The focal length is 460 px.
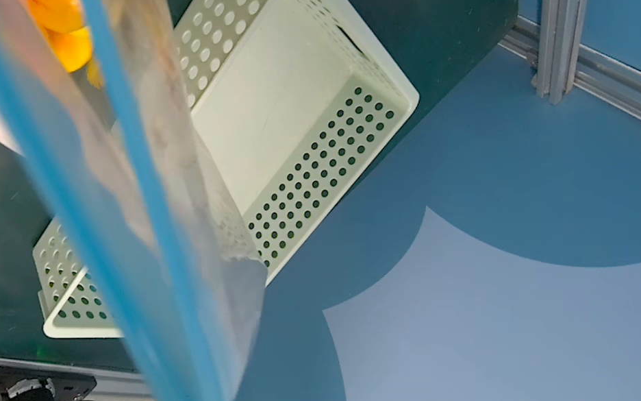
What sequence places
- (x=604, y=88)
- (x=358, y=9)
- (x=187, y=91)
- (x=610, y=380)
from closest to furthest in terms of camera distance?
1. (x=187, y=91)
2. (x=358, y=9)
3. (x=610, y=380)
4. (x=604, y=88)

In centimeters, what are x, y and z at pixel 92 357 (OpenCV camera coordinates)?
(-29.3, 19.0, 55.1)

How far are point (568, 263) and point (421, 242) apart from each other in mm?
157

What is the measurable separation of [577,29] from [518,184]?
0.590 feet

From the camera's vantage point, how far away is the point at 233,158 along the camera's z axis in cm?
47.3

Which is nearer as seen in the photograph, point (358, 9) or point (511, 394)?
point (358, 9)

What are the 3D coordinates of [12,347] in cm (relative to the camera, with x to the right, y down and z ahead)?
(-33.4, 15.3, 44.7)

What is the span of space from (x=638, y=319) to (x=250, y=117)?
0.462 metres

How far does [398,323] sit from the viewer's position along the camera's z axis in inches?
26.27

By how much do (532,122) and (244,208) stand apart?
390 millimetres

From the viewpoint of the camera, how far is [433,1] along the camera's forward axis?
0.539 m

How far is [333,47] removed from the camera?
18.14 inches

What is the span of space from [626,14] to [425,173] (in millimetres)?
262

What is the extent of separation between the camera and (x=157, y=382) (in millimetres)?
86

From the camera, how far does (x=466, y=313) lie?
0.648m

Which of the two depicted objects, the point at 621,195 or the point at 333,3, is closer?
the point at 333,3

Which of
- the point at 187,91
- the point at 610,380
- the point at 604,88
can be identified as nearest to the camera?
the point at 187,91

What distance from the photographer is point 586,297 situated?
0.619 metres

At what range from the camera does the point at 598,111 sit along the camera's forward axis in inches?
25.84

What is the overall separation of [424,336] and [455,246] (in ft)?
0.378

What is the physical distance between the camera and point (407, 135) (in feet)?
2.346

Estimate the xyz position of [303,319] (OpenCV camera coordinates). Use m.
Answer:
(-0.035, 0.162, 0.704)

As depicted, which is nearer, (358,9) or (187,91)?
(187,91)
